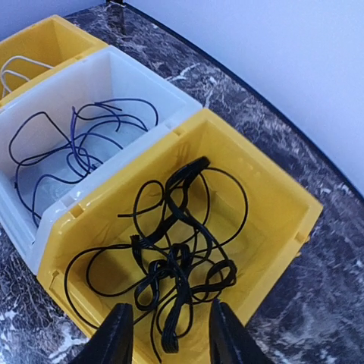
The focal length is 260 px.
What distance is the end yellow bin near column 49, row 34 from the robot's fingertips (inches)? ~13 in.
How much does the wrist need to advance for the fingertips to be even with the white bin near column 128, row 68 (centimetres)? ~18 cm.
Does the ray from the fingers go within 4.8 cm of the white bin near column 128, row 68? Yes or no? No.
